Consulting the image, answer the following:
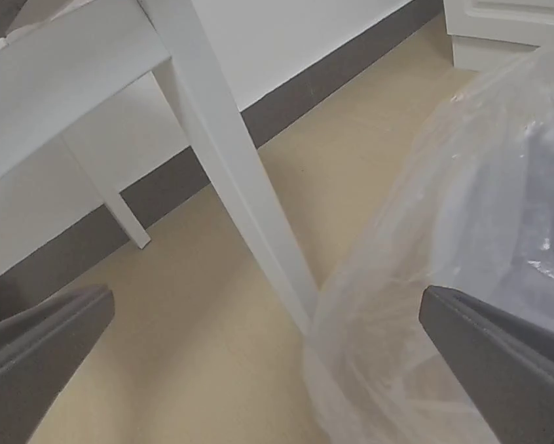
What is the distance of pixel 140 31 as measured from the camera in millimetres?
123

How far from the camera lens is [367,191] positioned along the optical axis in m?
0.525

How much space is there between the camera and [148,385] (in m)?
0.413

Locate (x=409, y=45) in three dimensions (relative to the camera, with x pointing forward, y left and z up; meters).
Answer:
(0.789, -0.366, 0.453)

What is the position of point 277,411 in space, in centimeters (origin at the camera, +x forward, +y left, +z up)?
(35.4, -0.2, -20.2)

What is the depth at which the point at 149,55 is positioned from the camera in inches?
5.11

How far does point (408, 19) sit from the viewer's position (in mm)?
793

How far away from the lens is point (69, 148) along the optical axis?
1.406 feet

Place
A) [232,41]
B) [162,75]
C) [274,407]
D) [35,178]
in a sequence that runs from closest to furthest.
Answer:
[162,75]
[274,407]
[35,178]
[232,41]

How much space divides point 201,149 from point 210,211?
1.419 ft

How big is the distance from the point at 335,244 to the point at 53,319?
428 mm

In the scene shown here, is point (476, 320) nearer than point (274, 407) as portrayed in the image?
Yes

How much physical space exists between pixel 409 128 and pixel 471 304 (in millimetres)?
575

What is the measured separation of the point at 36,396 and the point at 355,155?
579mm

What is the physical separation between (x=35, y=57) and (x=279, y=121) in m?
0.627

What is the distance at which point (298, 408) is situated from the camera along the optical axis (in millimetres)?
351

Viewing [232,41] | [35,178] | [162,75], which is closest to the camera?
[162,75]

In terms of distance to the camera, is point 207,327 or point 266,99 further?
point 266,99

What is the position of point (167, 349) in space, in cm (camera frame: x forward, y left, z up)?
(44.3, 14.0, -17.4)

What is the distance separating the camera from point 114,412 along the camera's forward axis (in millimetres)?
396

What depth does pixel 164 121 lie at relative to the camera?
0.554m

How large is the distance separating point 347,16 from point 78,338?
79.9 centimetres

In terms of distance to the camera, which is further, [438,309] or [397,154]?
[397,154]
